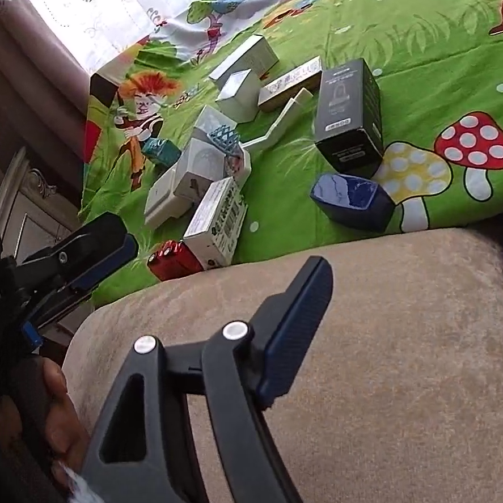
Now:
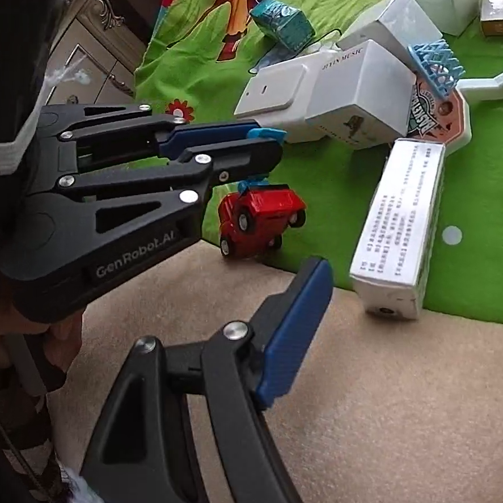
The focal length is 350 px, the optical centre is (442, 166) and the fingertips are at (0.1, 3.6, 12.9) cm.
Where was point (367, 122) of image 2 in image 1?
[198, 181]
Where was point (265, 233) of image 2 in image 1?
[169, 267]
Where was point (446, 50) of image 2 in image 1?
[223, 129]
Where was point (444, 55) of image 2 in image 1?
[223, 132]
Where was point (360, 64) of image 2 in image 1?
[188, 153]
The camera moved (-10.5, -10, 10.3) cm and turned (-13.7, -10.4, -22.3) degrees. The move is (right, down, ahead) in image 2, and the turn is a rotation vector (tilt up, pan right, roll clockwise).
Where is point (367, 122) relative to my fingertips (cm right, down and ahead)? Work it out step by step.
In image 1: (198, 181)
Lens distortion: too large to triangulate
Depth by eye ≈ 17.0 cm
Right of the camera = (x − centre x) × depth ÷ focal length = (367 − 442) × 17.0 ÷ 350 = -3.6 cm
Down from the camera = (y − centre y) × depth ÷ focal length = (122 − 166) × 17.0 ÷ 350 = -2.1 cm
Offset = (right, down, depth) − fingertips = (-3.6, -2.1, 17.0) − (0.1, 3.6, 12.9) = (-3.7, -5.7, 4.1) cm
Is that point where the fingertips would close? no
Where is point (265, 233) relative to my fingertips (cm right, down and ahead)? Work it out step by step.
In image 1: (169, 267)
Lens distortion: too large to triangulate
Depth by eye ≈ 16.2 cm
Right of the camera ≈ -9.1 cm
Down from the camera ≈ 3.4 cm
Offset = (right, down, depth) − fingertips = (-9.1, 3.4, 16.2) − (0.1, 3.6, 12.9) = (-9.2, -0.2, 3.3) cm
Is that point where the fingertips would close? no
